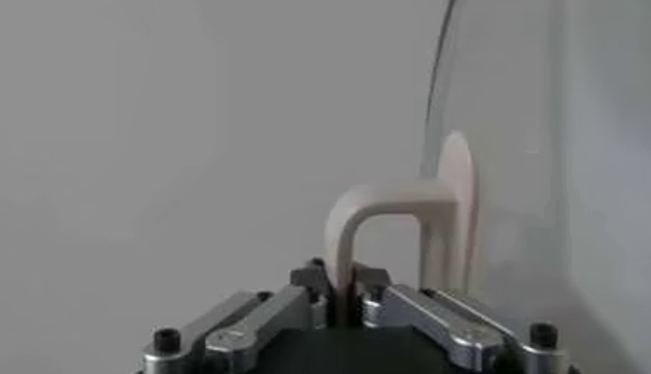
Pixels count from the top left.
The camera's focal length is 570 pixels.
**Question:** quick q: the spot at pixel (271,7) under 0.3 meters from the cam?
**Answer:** no

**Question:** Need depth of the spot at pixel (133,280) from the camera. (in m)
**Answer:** roughly 0.665 meters

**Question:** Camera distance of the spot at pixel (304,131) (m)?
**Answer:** roughly 0.609 meters

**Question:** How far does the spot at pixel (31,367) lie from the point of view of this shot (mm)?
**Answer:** roughly 699 millimeters

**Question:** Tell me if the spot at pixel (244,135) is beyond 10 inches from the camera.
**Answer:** yes

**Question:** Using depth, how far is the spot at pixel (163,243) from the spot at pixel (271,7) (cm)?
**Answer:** roughly 29.3 centimeters

